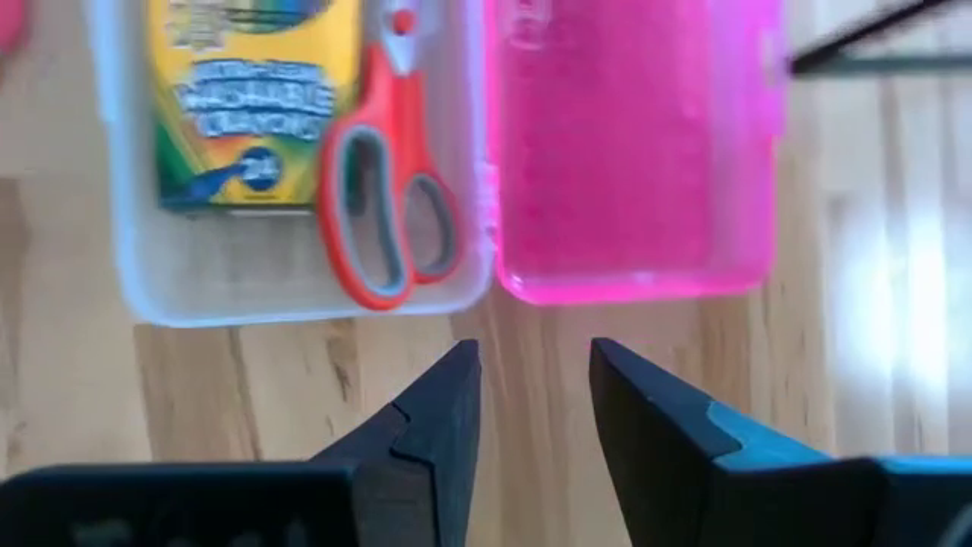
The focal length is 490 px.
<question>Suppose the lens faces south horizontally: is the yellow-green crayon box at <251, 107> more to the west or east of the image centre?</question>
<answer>East.</answer>
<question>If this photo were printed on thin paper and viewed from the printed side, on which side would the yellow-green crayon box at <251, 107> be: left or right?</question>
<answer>Left.</answer>
